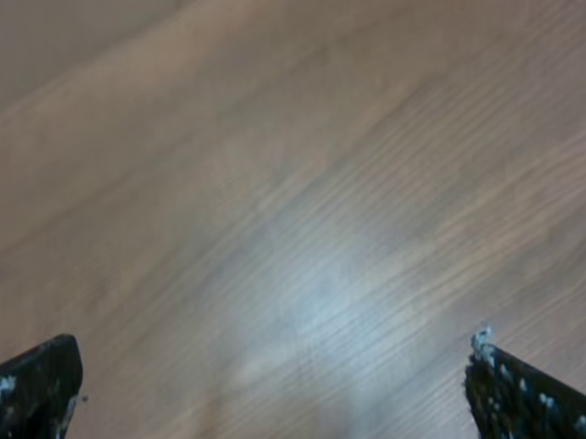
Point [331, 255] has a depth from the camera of thirty-two centimetres.
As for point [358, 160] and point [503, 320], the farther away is point [358, 160].
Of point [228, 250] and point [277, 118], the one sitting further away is point [277, 118].
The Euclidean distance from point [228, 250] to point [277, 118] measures fourteen centimetres.
